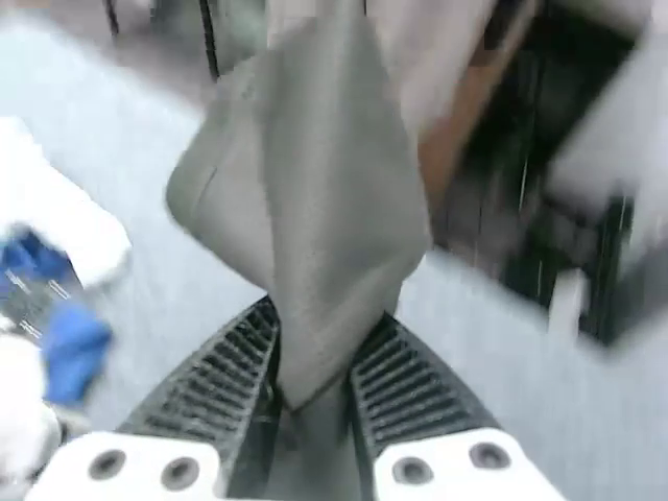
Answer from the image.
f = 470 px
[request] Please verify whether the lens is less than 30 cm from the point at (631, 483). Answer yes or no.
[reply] No
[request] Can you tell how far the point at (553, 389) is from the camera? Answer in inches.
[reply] About 18.6 in.
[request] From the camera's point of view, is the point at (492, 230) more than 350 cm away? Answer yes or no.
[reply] No
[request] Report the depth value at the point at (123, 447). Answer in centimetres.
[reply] The point at (123, 447) sits about 7.7 cm away.
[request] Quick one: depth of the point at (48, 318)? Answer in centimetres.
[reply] Close to 42.1 cm.
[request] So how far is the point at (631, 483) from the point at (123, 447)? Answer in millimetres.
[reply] roughly 501 mm
